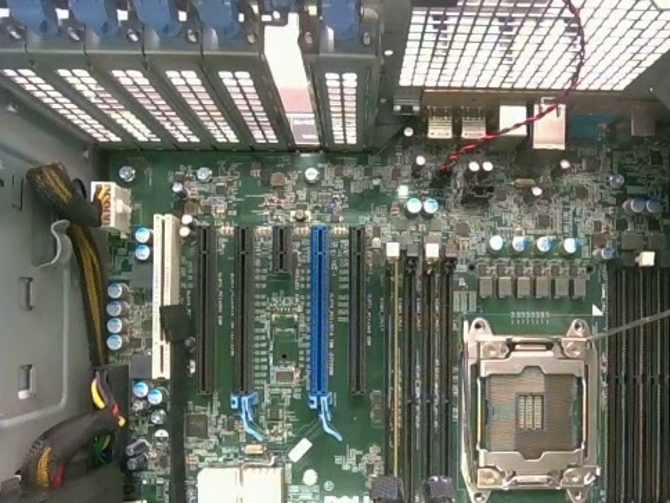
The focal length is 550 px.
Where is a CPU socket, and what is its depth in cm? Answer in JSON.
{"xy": [529, 388], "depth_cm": 29.9}
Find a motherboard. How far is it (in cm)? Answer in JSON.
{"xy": [403, 312], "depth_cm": 29.8}
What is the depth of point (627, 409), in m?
0.302
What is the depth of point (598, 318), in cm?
30.4
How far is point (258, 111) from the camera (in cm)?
24.4
